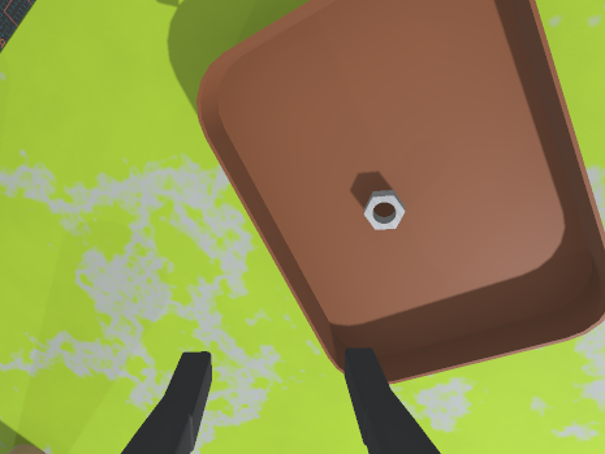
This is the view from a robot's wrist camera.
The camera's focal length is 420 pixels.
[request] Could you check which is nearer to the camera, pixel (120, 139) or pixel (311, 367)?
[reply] pixel (120, 139)
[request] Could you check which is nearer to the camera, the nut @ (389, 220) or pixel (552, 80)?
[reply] pixel (552, 80)
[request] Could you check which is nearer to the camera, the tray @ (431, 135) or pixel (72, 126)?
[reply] tray @ (431, 135)
